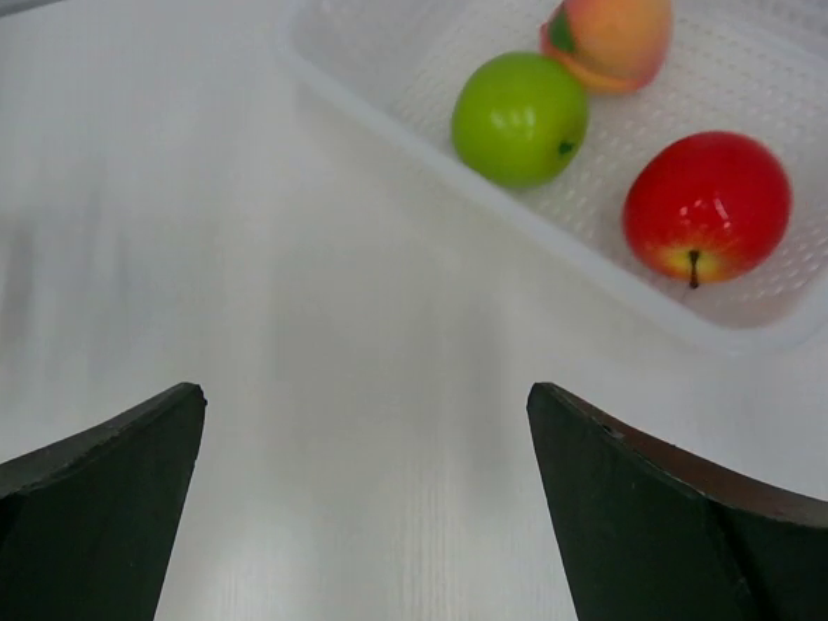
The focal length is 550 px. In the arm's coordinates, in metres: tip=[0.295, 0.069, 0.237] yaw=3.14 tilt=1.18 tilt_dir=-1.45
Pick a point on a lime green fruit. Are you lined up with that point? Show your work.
Lime green fruit: at (521, 111)
Spot straight below the gripper: (465, 444)
Error right in the picture ~ 0.051 m
Error up in the picture ~ 0.181 m
Picture right, in the arm's axes = (cos(yaw), sin(yaw)) = (cos(3.14), sin(3.14)) = (-1.000, 0.002)
Picture up, in the arm's axes = (-sin(yaw), cos(yaw)) = (-0.002, -1.000)
Move = error right * picture right + error up * picture up = 0.051 * (-1.000, 0.002) + 0.181 * (-0.002, -1.000) = (-0.051, -0.181) m
Goal = tip + move = (0.295, 0.069) + (-0.051, -0.181) = (0.244, -0.112) m
Distance to move = sqrt((-0.051)**2 + (-0.181)**2) = 0.188 m
Lined up (within 0.02 m)? 0.188 >= 0.02, so no
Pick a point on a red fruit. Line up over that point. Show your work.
Red fruit: at (708, 208)
Spot straight below the gripper: (465, 444)
Error right in the picture ~ 0.136 m
Error up in the picture ~ 0.107 m
Picture right, in the arm's axes = (cos(yaw), sin(yaw)) = (cos(3.14), sin(3.14)) = (-1.000, 0.002)
Picture up, in the arm's axes = (-sin(yaw), cos(yaw)) = (-0.002, -1.000)
Move = error right * picture right + error up * picture up = 0.136 * (-1.000, 0.002) + 0.107 * (-0.002, -1.000) = (-0.136, -0.107) m
Goal = tip + move = (0.295, 0.069) + (-0.136, -0.107) = (0.159, -0.038) m
Distance to move = sqrt((-0.136)**2 + (-0.107)**2) = 0.173 m
Lined up before moving (within 0.02 m)? 0.173 >= 0.02, so no
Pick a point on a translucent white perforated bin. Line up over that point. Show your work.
Translucent white perforated bin: at (389, 48)
Spot straight below the gripper: (465, 444)
Error right in the picture ~ -0.038 m
Error up in the picture ~ 0.288 m
Picture right, in the arm's axes = (cos(yaw), sin(yaw)) = (cos(3.14), sin(3.14)) = (-1.000, 0.002)
Picture up, in the arm's axes = (-sin(yaw), cos(yaw)) = (-0.002, -1.000)
Move = error right * picture right + error up * picture up = -0.038 * (-1.000, 0.002) + 0.288 * (-0.002, -1.000) = (0.037, -0.288) m
Goal = tip + move = (0.295, 0.069) + (0.037, -0.288) = (0.332, -0.219) m
Distance to move = sqrt(0.037**2 + (-0.288)**2) = 0.290 m
Lined up before moving (within 0.02 m)? 0.290 >= 0.02, so no
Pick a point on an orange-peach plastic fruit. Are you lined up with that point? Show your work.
Orange-peach plastic fruit: at (608, 32)
Spot straight below the gripper: (465, 444)
Error right in the picture ~ 0.104 m
Error up in the picture ~ 0.229 m
Picture right, in the arm's axes = (cos(yaw), sin(yaw)) = (cos(3.14), sin(3.14)) = (-1.000, 0.002)
Picture up, in the arm's axes = (-sin(yaw), cos(yaw)) = (-0.002, -1.000)
Move = error right * picture right + error up * picture up = 0.104 * (-1.000, 0.002) + 0.229 * (-0.002, -1.000) = (-0.104, -0.229) m
Goal = tip + move = (0.295, 0.069) + (-0.104, -0.229) = (0.191, -0.160) m
Distance to move = sqrt((-0.104)**2 + (-0.229)**2) = 0.252 m
Lined up (within 0.02 m)? 0.252 >= 0.02, so no
